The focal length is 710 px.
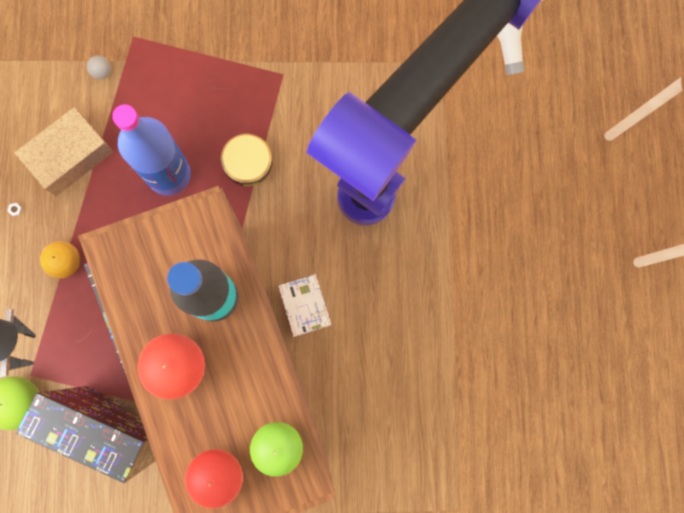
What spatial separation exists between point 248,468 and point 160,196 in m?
0.54

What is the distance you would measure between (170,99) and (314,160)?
0.27m

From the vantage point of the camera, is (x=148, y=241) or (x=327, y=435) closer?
(x=148, y=241)

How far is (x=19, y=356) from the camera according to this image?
3.841 ft

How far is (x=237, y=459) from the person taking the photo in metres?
0.87

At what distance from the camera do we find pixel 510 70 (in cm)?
115.8

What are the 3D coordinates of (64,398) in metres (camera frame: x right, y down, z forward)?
(-0.388, 0.199, 0.994)

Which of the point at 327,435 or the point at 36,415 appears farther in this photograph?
the point at 327,435

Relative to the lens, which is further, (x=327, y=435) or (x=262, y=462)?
(x=327, y=435)

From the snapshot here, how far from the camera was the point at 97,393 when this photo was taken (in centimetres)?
114.2

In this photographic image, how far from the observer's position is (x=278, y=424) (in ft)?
2.75

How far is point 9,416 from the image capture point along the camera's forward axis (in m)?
1.09

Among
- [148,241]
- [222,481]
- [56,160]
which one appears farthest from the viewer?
[56,160]

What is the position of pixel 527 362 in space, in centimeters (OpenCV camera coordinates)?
(52.0, 29.7, 198.7)

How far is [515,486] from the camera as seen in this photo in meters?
1.94

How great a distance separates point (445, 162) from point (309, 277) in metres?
0.32

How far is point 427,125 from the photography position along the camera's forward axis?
1.26 m

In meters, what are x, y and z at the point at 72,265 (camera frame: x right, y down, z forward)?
(-0.437, 0.015, 1.153)

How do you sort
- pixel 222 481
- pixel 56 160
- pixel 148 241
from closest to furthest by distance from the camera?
1. pixel 222 481
2. pixel 148 241
3. pixel 56 160

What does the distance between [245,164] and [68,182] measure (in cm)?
30.0

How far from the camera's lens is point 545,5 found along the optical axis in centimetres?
213.7

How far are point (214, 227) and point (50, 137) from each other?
43.9 centimetres

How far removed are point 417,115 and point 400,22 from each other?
149.5 centimetres
